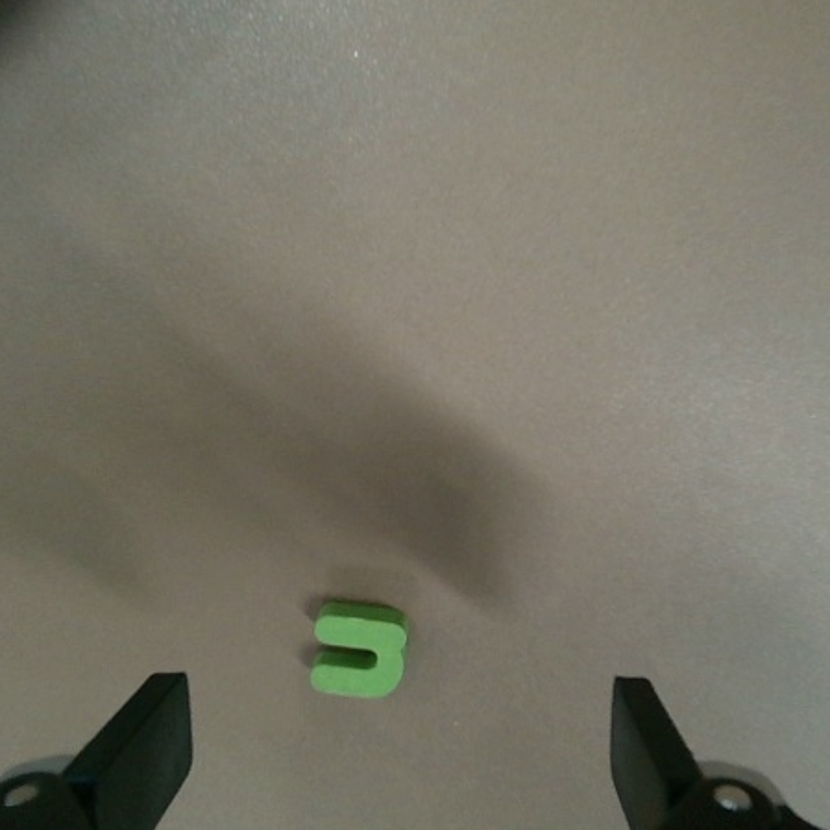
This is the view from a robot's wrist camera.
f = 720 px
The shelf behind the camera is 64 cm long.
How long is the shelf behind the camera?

The shelf behind the camera is 64 cm long.

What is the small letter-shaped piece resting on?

It is resting on a plain greyish-brown surface.

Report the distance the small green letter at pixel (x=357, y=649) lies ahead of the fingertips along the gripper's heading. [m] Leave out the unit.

0.030

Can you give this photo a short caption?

Lone letter between gripper fingers

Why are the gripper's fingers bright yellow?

They aren't yellow; the gripper's fingers are black.

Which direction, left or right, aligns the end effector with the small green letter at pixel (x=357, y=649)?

left

